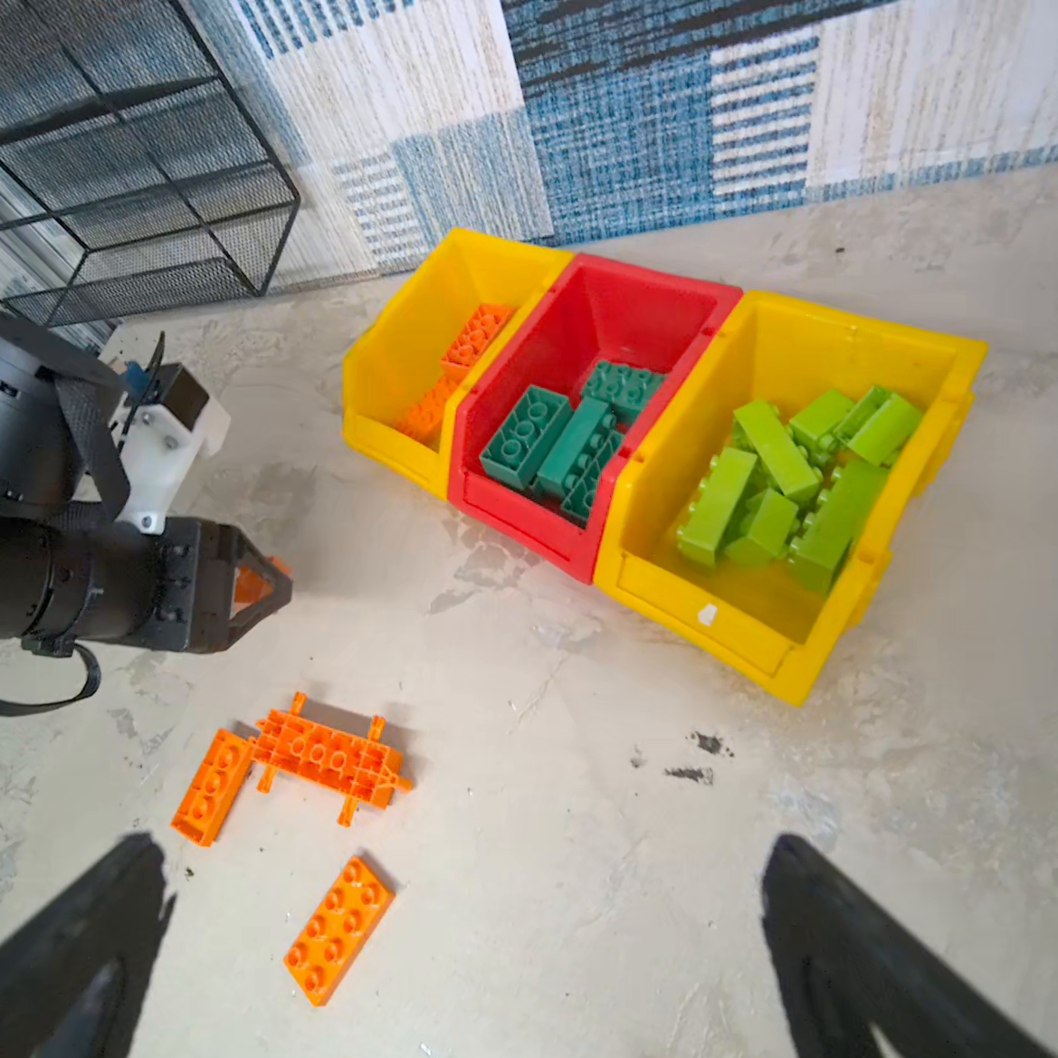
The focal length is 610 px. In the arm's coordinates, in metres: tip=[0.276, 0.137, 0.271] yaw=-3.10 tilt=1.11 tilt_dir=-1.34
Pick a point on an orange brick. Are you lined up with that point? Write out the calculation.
Orange brick: pixel (331, 940)
Spot straight below the gripper: (648, 952)
Gap right in the picture ≈ -0.168 m
Gap up in the picture ≈ 0.008 m
Picture right, in the arm's axes = (cos(yaw), sin(yaw)) = (cos(-3.10), sin(-3.10)) = (-0.999, -0.042)
Picture up, in the arm's axes = (-sin(yaw), cos(yaw)) = (0.042, -0.999)
Move = gap right × picture right + gap up × picture up = -0.168 × (-0.999, -0.042) + 0.008 × (0.042, -0.999) = (0.168, -0.001) m
Goal = tip + move = (0.276, 0.137) + (0.168, -0.001) = (0.444, 0.136) m
Distance to move = √(0.168² + (-0.001)²) = 0.168 m
Lined up (within 0.02 m)? 0.168 ≥ 0.02, so no
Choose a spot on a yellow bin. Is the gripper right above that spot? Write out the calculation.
Yellow bin: pixel (790, 348)
Spot straight below the gripper: (648, 952)
Gap right in the picture ≈ 0.136 m
Gap up in the picture ≈ 0.271 m
Picture right, in the arm's axes = (cos(yaw), sin(yaw)) = (cos(-3.10), sin(-3.10)) = (-0.999, -0.042)
Picture up, in the arm's axes = (-sin(yaw), cos(yaw)) = (0.042, -0.999)
Move = gap right × picture right + gap up × picture up = 0.136 × (-0.999, -0.042) + 0.271 × (0.042, -0.999) = (-0.124, -0.276) m
Goal = tip + move = (0.276, 0.137) + (-0.124, -0.276) = (0.152, -0.139) m
Distance to move = √((-0.124)² + (-0.276)²) = 0.303 m
Lined up (within 0.02 m)? 0.303 ≥ 0.02, so no
